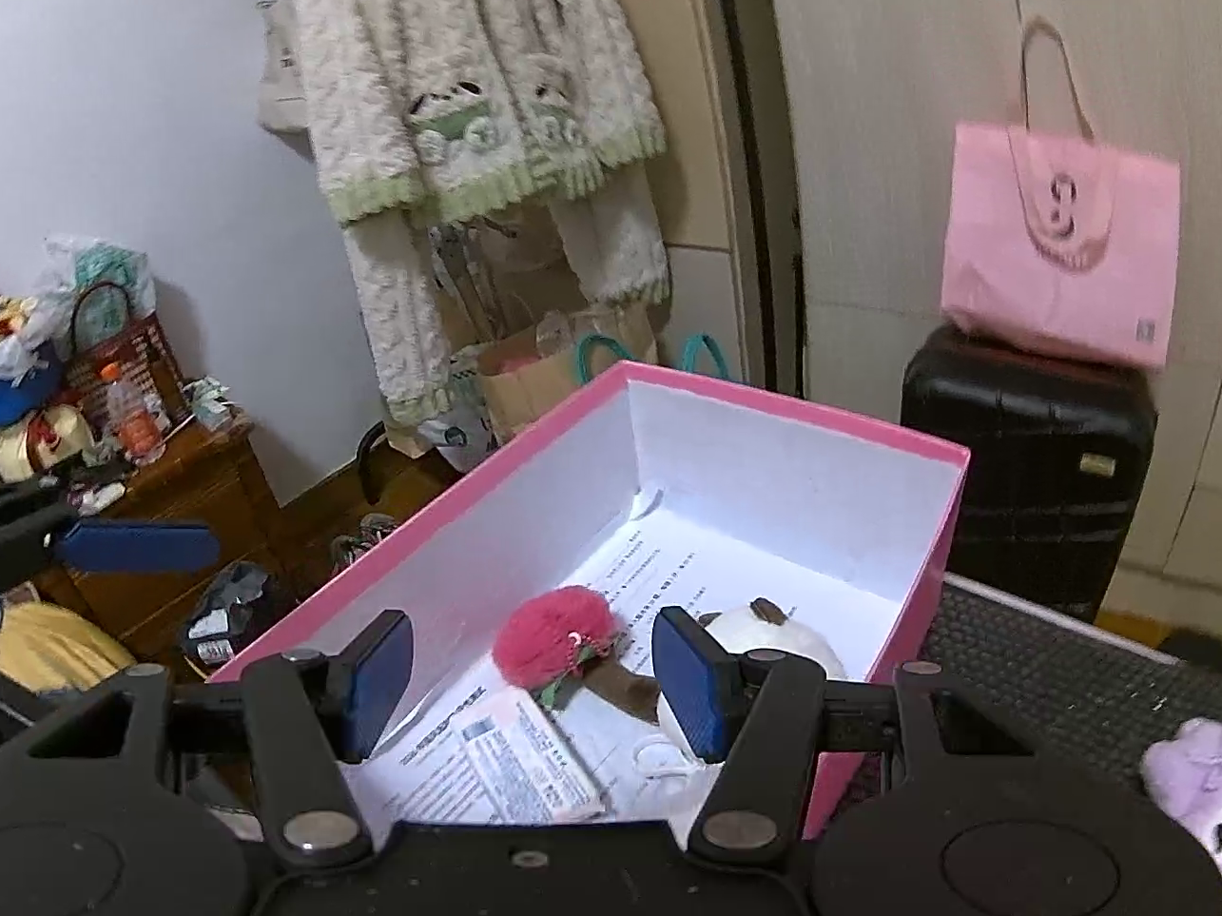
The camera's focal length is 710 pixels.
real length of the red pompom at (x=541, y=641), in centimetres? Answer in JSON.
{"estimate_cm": 6.2}
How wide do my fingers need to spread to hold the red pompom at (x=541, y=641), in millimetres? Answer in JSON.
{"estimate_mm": 40}
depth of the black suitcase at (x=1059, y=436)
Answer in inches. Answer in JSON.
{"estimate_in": 26.1}
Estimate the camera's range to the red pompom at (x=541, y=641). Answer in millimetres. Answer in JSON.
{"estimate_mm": 331}
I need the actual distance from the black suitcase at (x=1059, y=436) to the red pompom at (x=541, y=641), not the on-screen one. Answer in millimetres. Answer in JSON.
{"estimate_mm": 712}
